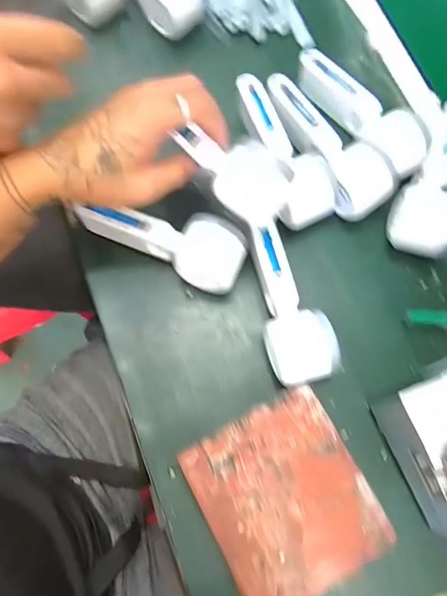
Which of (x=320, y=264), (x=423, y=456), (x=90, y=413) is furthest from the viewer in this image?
(x=90, y=413)

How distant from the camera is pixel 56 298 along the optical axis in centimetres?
60.2

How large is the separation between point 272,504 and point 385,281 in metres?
0.260

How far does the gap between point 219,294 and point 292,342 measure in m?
0.092

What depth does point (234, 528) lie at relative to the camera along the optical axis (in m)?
0.322

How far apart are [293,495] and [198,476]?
0.080m

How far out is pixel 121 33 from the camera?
0.529 m

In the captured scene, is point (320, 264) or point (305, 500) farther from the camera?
point (320, 264)

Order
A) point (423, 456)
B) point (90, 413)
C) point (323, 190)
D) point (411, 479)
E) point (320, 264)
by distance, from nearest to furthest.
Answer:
point (423, 456)
point (411, 479)
point (323, 190)
point (320, 264)
point (90, 413)

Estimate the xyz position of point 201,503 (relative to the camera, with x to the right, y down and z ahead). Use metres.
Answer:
(-0.018, 0.168, 0.327)

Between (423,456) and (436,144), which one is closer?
(423,456)

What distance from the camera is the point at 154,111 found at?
1.059 feet

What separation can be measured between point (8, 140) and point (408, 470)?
42.4 centimetres

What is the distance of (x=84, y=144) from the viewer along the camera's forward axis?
318mm

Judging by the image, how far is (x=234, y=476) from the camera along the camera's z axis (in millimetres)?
332

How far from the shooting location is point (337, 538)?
1.046 ft

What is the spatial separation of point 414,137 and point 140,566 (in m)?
0.596

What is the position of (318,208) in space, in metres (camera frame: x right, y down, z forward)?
(0.096, -0.090, 0.420)

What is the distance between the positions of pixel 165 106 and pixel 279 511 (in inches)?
13.06

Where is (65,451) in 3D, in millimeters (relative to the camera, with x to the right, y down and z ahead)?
(-196, 190, 501)

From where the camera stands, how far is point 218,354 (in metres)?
0.400

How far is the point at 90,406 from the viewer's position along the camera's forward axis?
0.528 m

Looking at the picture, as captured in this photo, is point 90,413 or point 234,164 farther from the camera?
point 90,413
